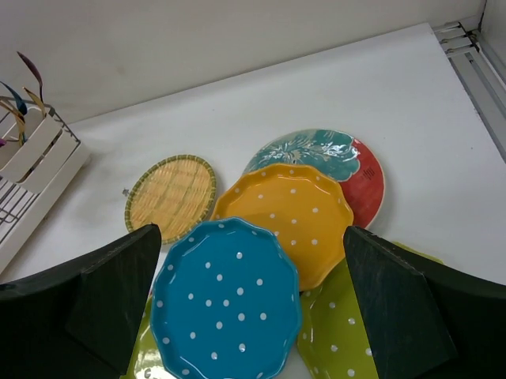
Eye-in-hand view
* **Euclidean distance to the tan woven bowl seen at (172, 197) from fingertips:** 16.6 in
